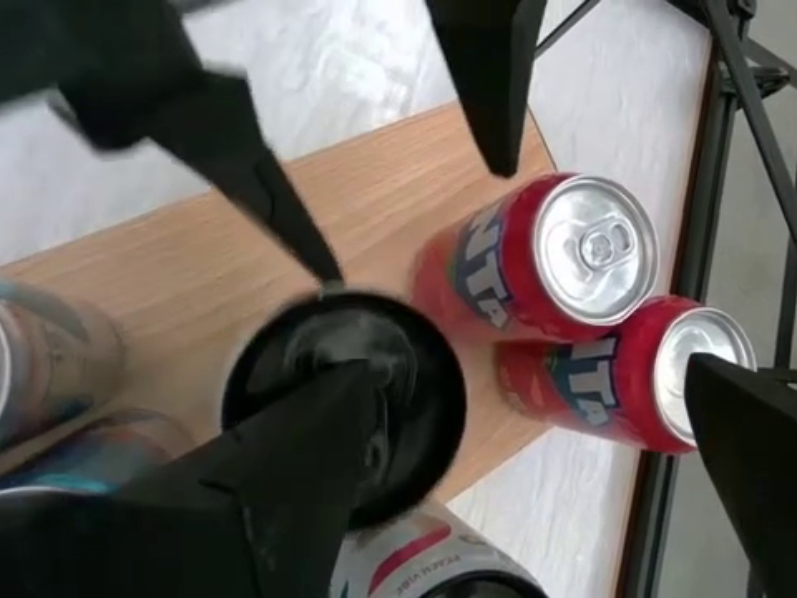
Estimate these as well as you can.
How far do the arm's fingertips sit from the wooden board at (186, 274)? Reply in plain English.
The Euclidean distance from the gripper fingertips to the wooden board is 19.9 centimetres.
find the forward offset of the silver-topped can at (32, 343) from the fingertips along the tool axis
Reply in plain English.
Counting only the direction the gripper points, the silver-topped can at (32, 343) is ahead of the jaw tips by 1.9 centimetres.
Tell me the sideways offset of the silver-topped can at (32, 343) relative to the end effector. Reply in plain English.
To line the gripper up with the silver-topped can at (32, 343), it needs to move 11.6 centimetres left.
